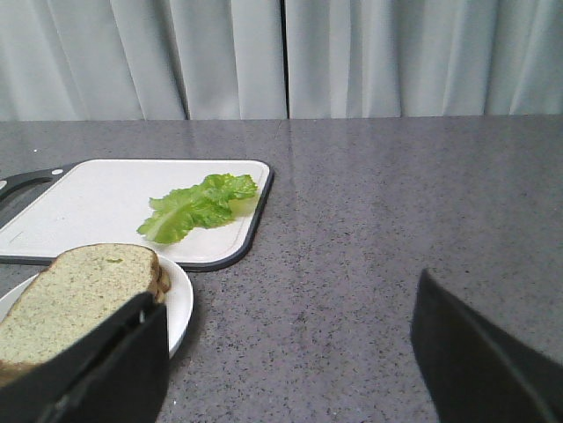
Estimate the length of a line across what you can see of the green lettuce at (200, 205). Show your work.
Physical size ≈ 15.0 cm
Edge pixels: (137, 231), (255, 184)
Size in the image = √((255 − 137)² + (231 − 184)²) = 127 px
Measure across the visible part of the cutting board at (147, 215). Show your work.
Physical size ≈ 30.9 cm
Edge pixels: (17, 215), (260, 215)
Size in the image = 260 − 17 = 243 px
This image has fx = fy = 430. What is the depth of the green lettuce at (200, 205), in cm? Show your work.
Distance = focal length × physical size / size in the image = 430 × 15.0 / 127 = 50.8 cm
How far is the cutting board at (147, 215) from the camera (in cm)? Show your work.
Distance = focal length × physical size / size in the image = 430 × 30.9 / 243 = 54.7 cm
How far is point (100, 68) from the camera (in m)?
0.80
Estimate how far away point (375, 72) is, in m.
0.73
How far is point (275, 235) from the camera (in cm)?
48.8
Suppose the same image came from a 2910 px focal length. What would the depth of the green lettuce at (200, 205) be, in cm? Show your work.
Distance = focal length × physical size / size in the image = 2910 × 15.0 / 127 = 343.7 cm
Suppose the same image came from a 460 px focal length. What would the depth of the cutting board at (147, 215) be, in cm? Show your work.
Distance = focal length × physical size / size in the image = 460 × 30.9 / 243 = 58.5 cm
